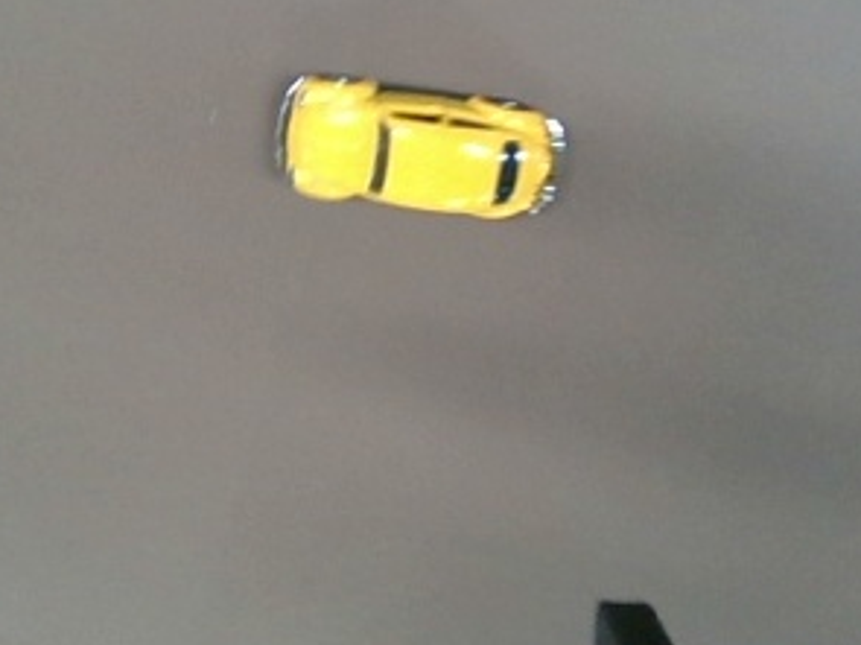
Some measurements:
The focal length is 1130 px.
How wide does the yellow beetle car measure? 4.7 cm
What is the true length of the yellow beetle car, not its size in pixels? 11.1 cm
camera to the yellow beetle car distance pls 42.7 cm
